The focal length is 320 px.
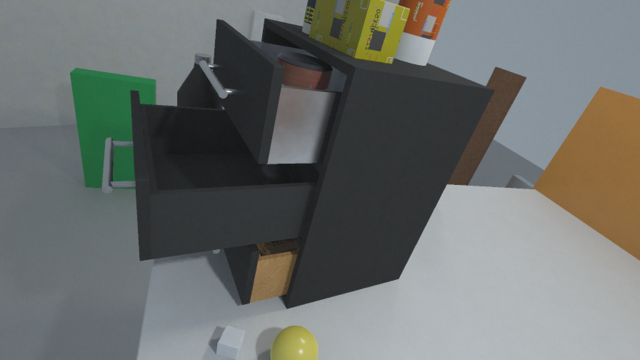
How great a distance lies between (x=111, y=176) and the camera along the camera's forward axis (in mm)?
406

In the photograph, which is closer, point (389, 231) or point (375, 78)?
point (375, 78)

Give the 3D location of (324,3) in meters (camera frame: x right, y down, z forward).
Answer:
(0.006, -0.245, 0.447)

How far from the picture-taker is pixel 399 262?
63.4 centimetres

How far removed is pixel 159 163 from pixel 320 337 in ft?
1.317

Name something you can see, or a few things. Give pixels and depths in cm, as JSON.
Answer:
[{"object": "cube", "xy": [230, 342], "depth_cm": 44.2}, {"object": "ball", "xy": [272, 174], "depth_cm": 53.5}]

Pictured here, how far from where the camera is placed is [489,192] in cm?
117.8

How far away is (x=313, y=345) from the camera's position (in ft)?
1.427

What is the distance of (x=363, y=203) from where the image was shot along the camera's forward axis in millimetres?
484

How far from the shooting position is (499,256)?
83.6 cm

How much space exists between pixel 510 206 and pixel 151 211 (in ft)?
3.753

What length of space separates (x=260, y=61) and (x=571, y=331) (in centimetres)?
79.3

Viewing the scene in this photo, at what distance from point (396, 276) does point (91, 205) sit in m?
1.889

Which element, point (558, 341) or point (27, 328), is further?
point (27, 328)

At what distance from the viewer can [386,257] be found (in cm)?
60.1

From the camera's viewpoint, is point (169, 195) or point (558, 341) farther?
point (558, 341)

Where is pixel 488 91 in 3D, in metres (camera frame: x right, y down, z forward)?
(0.248, -0.131, 0.472)

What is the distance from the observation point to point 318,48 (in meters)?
0.416
